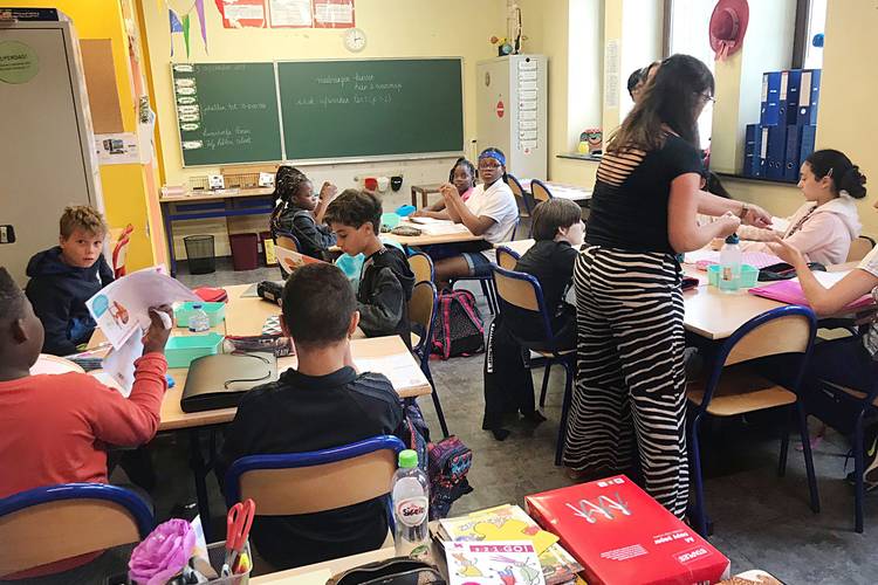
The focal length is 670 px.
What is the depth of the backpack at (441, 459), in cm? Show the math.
Edges: (413, 398), (444, 518)
Real size ≈ 31.8 cm
Size in pixels = √((444 - 413)² + (518 - 398)²) = 124 px
Distance from the camera = focal length × real size / size in pixels = 670 × 31.8 / 124 = 171.8 cm
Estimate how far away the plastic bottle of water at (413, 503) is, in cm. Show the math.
Edges: (410, 449), (410, 556)
Real size ≈ 18.9 cm
Size in pixels = 556 - 449 = 107 px
Distance from the camera = focal length × real size / size in pixels = 670 × 18.9 / 107 = 118.3 cm
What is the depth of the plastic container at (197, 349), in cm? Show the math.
Edges: (164, 353), (221, 347)
Real size ≈ 18.7 cm
Size in pixels = √((221 - 164)² + (353 - 347)²) = 57 px
Distance from the camera = focal length × real size / size in pixels = 670 × 18.7 / 57 = 219.8 cm
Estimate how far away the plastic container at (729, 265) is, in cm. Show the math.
Edges: (731, 234), (730, 290)
Real size ≈ 23.2 cm
Size in pixels = √((731 - 730)² + (290 - 234)²) = 56 px
Distance from the camera = focal length × real size / size in pixels = 670 × 23.2 / 56 = 277.6 cm
